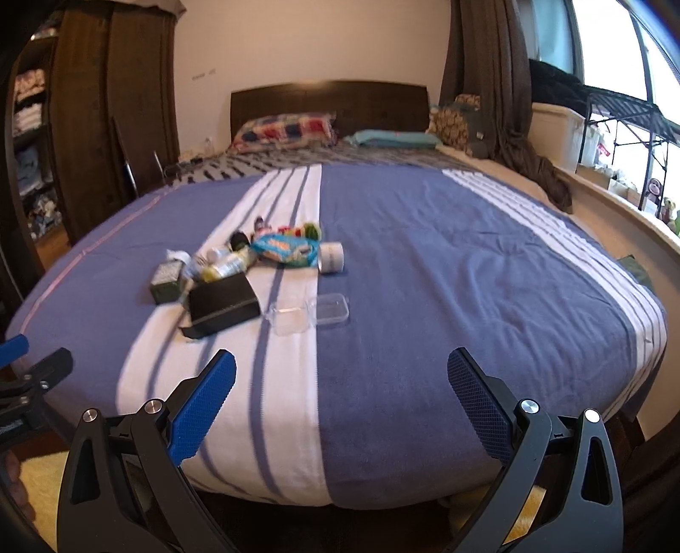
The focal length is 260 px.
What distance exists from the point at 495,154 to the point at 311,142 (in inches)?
42.95

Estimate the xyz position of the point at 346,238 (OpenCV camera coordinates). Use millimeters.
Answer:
(10, -62, 384)

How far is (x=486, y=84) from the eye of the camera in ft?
3.385

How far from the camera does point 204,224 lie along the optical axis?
0.479 meters

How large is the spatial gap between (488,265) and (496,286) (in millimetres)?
49

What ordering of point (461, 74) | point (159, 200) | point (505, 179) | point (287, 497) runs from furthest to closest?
point (461, 74) > point (505, 179) > point (159, 200) > point (287, 497)

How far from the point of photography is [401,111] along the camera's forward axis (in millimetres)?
1607

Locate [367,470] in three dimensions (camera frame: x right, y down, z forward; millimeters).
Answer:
(21, 144, 160)

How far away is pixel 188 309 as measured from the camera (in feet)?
0.760

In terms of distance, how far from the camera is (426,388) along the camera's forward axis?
0.181m

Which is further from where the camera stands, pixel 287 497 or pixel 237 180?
pixel 237 180

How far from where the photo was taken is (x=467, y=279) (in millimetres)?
281

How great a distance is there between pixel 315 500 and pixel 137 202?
3.315ft

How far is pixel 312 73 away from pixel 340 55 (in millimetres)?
263

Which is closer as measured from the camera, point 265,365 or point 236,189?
point 265,365

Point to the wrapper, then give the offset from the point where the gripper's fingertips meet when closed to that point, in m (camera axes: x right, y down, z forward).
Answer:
[284, 252], offset (-0.072, -0.072, 0.198)

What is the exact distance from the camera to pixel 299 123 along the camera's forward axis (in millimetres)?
1366

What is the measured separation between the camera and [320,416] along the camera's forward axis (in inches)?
6.73

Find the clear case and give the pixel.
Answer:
(310, 314)

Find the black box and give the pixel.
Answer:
(223, 306)
